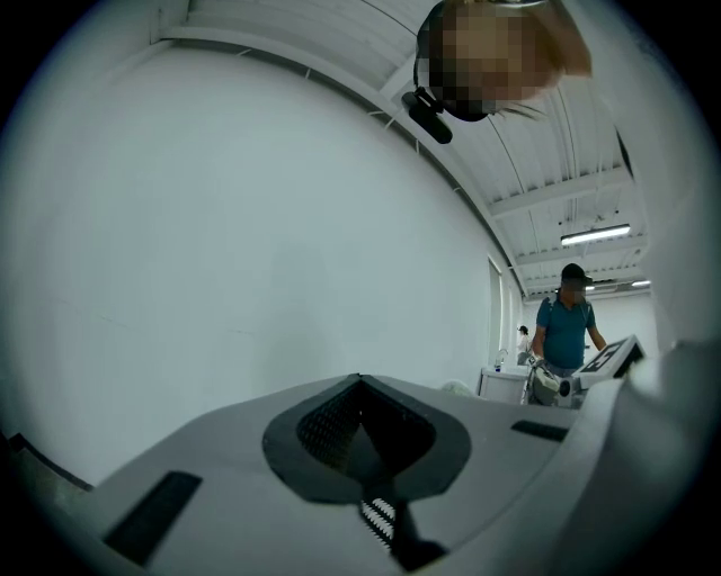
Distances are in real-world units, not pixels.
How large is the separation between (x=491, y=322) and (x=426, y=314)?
1.812m

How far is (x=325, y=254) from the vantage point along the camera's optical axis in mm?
668

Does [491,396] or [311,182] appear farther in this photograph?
[491,396]

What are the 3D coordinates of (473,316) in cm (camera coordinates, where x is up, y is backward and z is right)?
(-27.8, -147.2, 109.9)

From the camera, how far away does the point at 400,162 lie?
1.101 meters

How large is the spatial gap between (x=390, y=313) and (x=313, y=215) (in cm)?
57.3

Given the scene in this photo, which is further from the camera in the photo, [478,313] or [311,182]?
[478,313]

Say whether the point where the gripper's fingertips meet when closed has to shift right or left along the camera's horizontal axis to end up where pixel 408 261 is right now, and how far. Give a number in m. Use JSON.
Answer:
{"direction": "right", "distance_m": 0.270}

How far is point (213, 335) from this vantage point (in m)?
0.407

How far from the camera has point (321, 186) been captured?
696mm

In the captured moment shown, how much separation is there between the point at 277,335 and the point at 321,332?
0.159m

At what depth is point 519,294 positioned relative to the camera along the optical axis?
3.803 meters

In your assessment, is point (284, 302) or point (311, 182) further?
point (311, 182)

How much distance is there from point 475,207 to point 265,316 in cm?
256.5

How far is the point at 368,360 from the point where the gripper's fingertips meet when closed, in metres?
0.658

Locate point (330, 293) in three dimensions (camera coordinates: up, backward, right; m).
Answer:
(-0.019, -0.661, -0.120)

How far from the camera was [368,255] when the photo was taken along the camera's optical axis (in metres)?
0.802

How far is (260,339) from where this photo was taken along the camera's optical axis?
0.492m

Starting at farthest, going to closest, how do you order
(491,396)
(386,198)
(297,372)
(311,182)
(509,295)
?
(509,295)
(491,396)
(386,198)
(311,182)
(297,372)

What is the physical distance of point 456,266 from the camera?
4.449ft

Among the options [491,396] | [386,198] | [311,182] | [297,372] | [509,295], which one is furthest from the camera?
[509,295]

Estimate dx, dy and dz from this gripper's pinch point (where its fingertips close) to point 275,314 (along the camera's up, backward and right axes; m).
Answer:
(-0.035, -0.422, -0.295)

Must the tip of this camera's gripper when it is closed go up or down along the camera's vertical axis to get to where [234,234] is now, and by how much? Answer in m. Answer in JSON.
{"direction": "up", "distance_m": 0.234}

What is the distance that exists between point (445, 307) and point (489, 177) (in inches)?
66.17

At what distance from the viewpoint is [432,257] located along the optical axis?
1.132 m

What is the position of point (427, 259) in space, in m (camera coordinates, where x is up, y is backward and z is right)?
(0.197, -1.095, 0.448)

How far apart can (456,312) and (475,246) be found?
1.040 m
